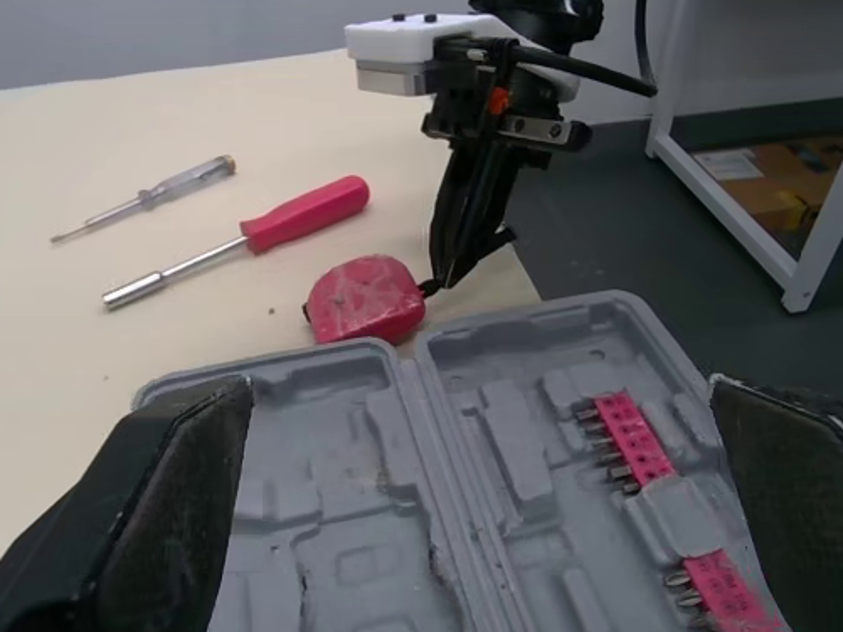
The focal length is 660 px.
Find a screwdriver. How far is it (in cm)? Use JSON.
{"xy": [332, 204], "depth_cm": 40.4}
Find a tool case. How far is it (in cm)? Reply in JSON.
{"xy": [460, 558], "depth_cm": 23.5}
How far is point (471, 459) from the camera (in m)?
0.263
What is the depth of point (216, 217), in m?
0.419
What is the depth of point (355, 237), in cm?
40.2
